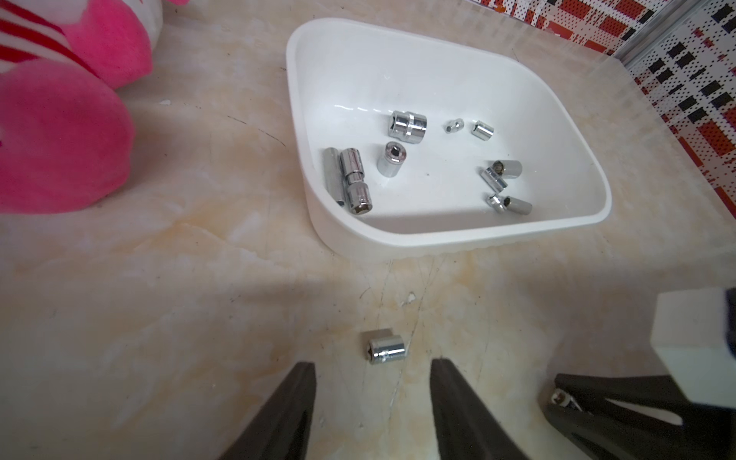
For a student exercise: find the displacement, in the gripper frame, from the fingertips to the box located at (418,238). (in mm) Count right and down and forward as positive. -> (23, -26, 49)
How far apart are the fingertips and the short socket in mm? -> 63
